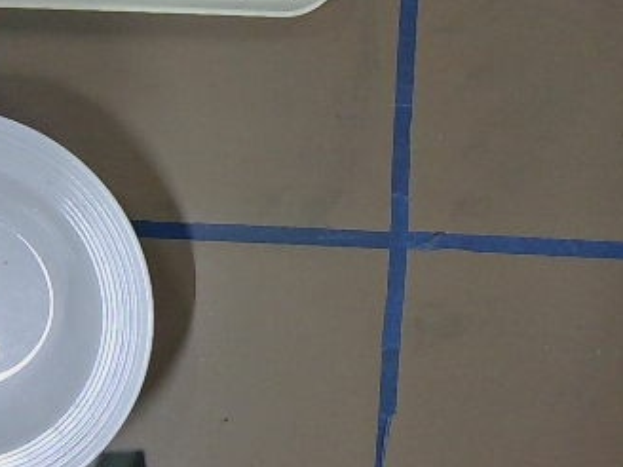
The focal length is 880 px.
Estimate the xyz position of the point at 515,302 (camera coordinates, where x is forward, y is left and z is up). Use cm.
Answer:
(50.7, -11.7, -4.0)

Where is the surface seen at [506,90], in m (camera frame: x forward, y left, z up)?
(0.484, -0.109, 0.080)

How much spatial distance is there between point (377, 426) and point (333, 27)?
0.232 m

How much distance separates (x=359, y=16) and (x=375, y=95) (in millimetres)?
45

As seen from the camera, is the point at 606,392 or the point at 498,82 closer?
the point at 498,82

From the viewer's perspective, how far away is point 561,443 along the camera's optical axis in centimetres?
52.1

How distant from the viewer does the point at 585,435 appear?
1.706ft

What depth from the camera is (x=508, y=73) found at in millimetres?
482

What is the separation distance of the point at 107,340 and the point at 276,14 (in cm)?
20.2

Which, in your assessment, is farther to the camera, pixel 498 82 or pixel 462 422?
pixel 462 422

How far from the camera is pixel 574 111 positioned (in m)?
0.485

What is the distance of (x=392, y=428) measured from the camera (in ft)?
1.718

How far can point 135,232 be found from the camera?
0.508 meters

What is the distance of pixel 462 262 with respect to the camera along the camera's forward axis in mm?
504

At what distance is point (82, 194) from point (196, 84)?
86 mm

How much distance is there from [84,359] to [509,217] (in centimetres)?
25.2

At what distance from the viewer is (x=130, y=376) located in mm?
499

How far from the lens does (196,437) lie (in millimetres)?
530

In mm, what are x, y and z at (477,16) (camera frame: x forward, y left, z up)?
(477, -93, 121)

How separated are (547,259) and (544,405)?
0.086 metres
